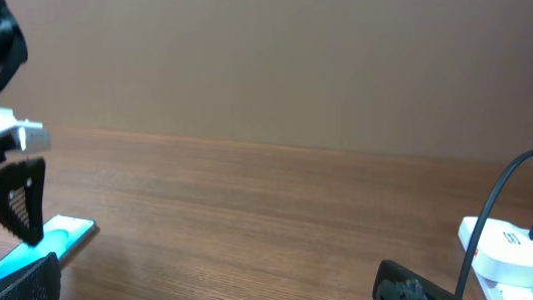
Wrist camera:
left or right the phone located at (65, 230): left
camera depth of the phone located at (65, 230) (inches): 16.0
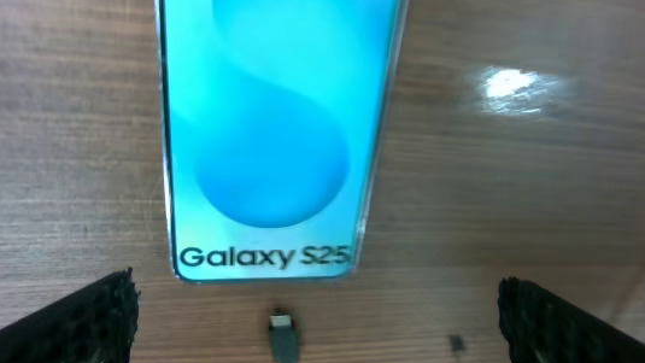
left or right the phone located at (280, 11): left
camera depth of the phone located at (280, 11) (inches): 4.3
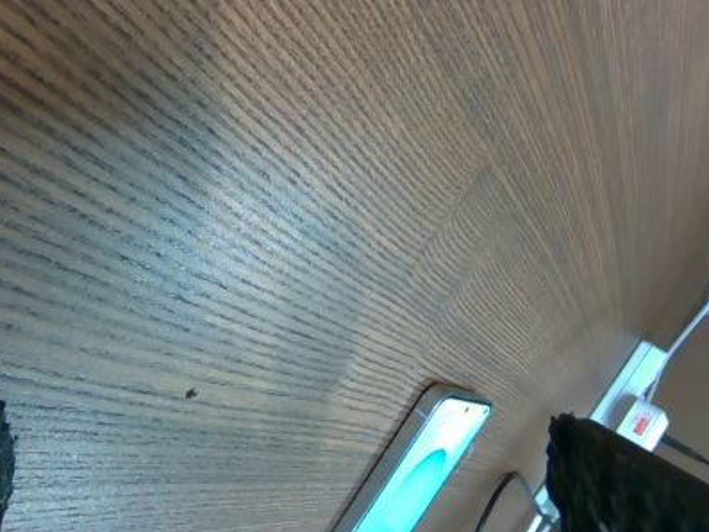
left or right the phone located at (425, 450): right
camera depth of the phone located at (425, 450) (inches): 9.3
